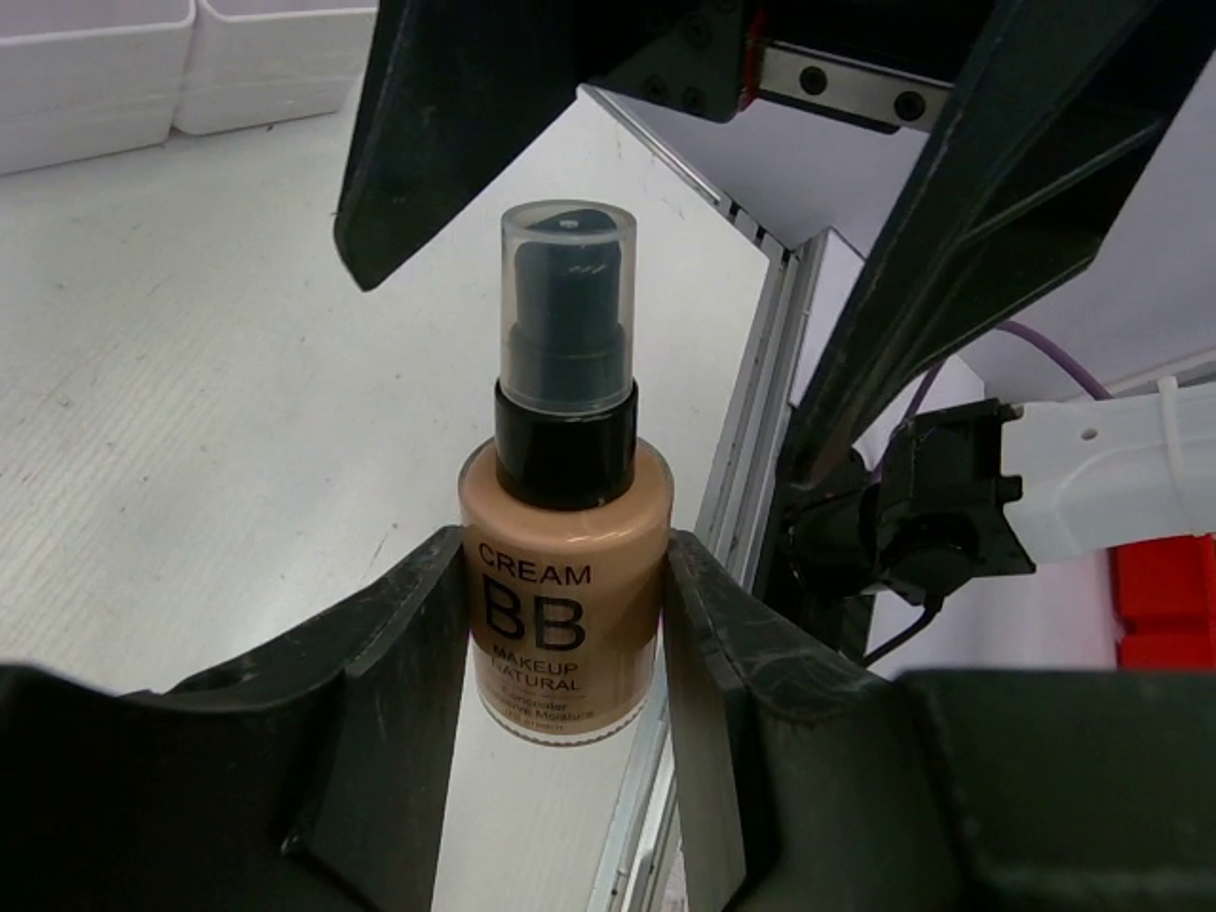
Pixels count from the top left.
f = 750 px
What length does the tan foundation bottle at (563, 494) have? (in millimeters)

93 mm

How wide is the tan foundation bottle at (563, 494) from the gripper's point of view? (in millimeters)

35 mm

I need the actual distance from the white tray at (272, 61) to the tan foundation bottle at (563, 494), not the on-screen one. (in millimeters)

295 mm

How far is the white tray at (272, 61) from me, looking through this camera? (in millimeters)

314 mm

